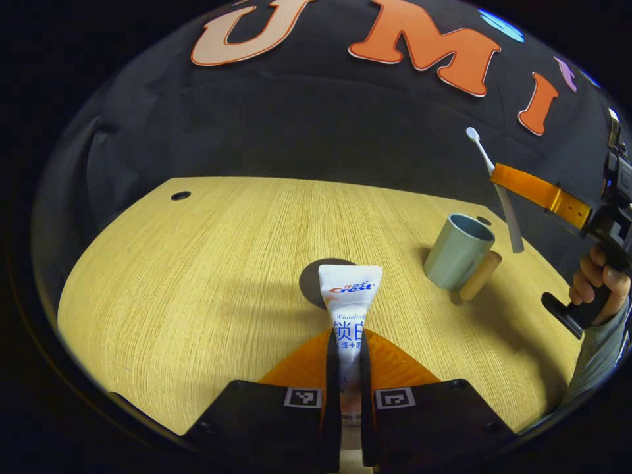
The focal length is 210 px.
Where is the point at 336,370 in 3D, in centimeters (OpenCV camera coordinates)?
(0.8, 7.9, 8.9)

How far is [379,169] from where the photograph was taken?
0.58 m

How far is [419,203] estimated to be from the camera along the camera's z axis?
519mm

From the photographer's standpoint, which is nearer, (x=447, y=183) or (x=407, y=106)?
(x=407, y=106)

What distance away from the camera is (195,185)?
500 mm

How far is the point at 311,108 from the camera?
448 mm

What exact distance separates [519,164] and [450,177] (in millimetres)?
297

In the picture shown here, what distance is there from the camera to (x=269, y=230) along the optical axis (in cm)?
35.0

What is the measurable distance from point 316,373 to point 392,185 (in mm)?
646

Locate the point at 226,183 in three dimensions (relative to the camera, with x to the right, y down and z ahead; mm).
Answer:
(-247, -163, 519)

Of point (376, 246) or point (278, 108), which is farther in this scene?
point (278, 108)

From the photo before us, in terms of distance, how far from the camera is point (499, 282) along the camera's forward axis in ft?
0.86

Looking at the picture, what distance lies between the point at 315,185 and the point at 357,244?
0.28 metres

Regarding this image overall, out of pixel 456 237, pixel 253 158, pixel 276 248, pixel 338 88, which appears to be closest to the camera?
pixel 456 237

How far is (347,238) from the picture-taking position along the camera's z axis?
0.34 meters

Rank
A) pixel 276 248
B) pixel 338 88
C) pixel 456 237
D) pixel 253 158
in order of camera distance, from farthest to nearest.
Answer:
1. pixel 253 158
2. pixel 338 88
3. pixel 276 248
4. pixel 456 237

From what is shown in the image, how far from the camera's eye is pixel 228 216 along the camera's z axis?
377 mm

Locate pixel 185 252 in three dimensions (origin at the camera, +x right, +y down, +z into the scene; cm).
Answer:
(-20.3, 2.5, 28.0)

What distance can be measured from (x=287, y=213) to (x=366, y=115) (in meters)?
0.37

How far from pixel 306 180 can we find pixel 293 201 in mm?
146

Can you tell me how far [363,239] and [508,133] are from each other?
63.3 centimetres

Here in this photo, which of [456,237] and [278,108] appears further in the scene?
[278,108]

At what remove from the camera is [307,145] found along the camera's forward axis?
1.755 feet
